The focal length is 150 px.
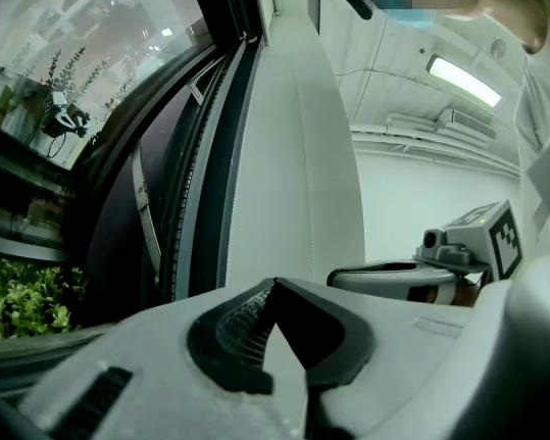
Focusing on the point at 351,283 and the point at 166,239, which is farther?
the point at 166,239

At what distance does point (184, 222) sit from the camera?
0.192 metres

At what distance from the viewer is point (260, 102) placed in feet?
0.968

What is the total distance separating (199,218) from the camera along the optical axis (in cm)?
22.9

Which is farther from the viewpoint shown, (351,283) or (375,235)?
(375,235)

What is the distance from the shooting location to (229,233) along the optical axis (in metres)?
0.243

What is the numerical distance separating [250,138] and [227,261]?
237 millimetres

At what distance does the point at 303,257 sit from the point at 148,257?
263 mm

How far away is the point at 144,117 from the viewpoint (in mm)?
241

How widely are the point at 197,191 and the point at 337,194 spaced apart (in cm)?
22.4

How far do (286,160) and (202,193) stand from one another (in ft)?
0.518

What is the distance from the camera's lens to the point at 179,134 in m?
0.268

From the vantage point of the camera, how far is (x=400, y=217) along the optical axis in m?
1.562

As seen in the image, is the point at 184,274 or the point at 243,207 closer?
the point at 184,274

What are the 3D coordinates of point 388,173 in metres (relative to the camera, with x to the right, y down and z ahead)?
(1.435, -0.565, 1.650)

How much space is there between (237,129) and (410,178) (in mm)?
2330

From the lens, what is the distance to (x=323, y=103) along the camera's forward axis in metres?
0.280

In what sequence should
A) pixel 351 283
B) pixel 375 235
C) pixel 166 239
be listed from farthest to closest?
pixel 375 235, pixel 166 239, pixel 351 283

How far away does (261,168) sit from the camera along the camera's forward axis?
267 millimetres

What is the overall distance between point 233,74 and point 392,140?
191.0 cm

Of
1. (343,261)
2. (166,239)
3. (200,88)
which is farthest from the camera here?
(200,88)

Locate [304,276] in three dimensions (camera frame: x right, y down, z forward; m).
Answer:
(0.046, 0.087, 0.232)

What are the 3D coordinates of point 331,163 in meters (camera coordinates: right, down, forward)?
(0.101, -0.099, 0.256)
